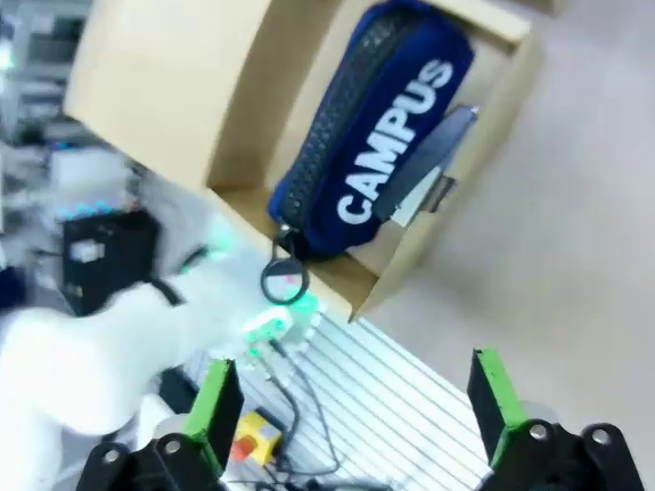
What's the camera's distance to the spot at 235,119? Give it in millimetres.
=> approx. 342 mm
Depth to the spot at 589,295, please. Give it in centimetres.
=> approx. 28.0 cm
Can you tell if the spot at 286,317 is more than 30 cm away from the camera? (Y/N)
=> Y
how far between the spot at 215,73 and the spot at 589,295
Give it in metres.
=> approx. 0.352 m
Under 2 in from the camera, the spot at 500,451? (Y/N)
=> N
